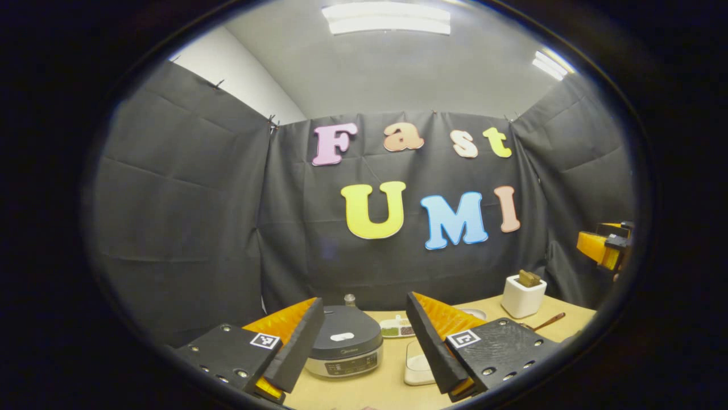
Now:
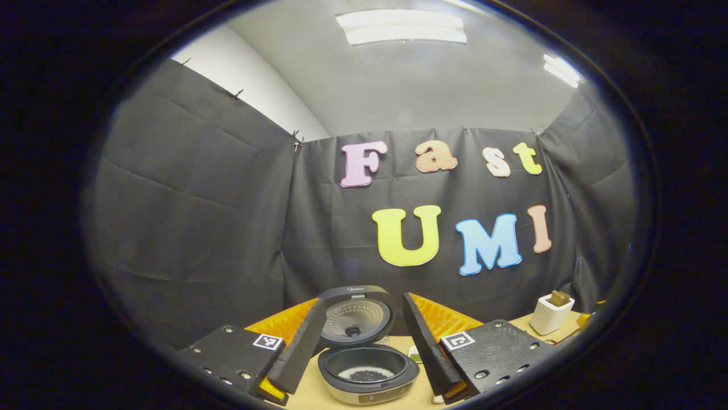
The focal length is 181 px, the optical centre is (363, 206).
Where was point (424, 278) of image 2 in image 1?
[390, 251]
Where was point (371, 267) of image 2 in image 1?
[341, 240]
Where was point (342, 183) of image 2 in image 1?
[314, 162]
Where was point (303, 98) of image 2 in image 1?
[282, 83]
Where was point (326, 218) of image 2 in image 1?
[298, 195]
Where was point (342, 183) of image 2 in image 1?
[313, 161]
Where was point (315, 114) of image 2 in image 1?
[293, 98]
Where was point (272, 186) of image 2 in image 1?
[248, 167]
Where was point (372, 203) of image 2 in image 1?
[341, 180]
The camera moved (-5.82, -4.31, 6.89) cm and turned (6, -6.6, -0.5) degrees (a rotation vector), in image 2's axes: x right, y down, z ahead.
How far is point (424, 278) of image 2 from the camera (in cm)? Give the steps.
Match in image 1: (390, 251)
Lens distortion: too large to triangulate
Depth by eye ≈ 79.3 cm
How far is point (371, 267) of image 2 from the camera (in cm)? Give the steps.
Match in image 1: (341, 240)
Lens distortion: too large to triangulate
Depth by eye ≈ 87.3 cm
